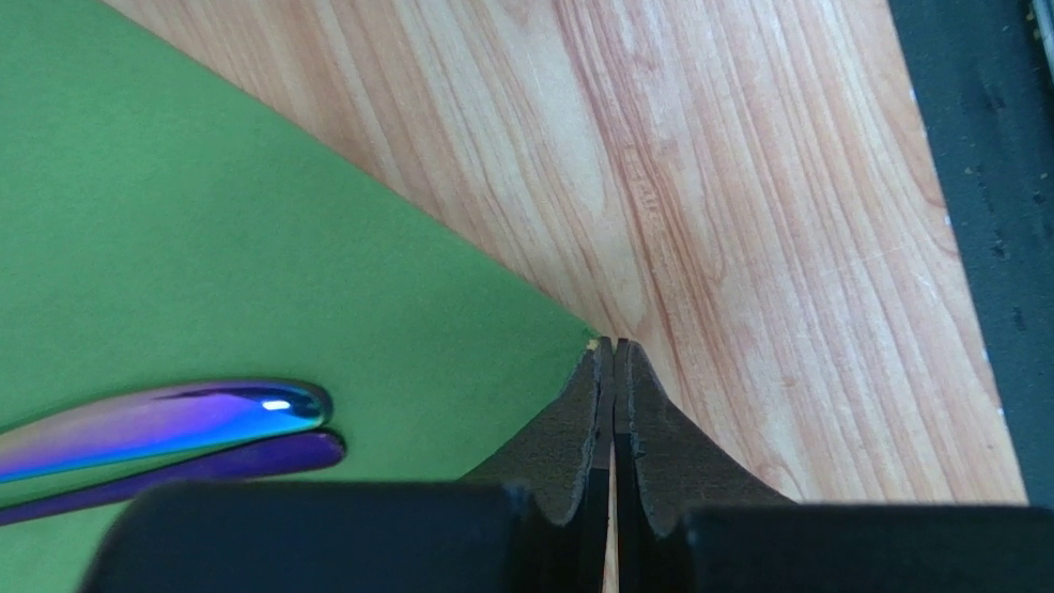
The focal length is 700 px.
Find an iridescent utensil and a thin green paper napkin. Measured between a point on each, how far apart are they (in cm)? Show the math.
Iridescent utensil: pixel (194, 416), depth ≈ 16.7 cm
Thin green paper napkin: pixel (165, 248), depth ≈ 16.7 cm
Offset across the image ≈ 4.1 cm
Depth offset = 16.7 - 16.7 = 0.0 cm
Total distance = √(offset across the image² + depth offset²) = √(4.1² + 0.0²) = 4.1 cm
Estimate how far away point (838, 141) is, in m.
0.155
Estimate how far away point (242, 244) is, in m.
0.166
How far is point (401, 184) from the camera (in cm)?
16.3
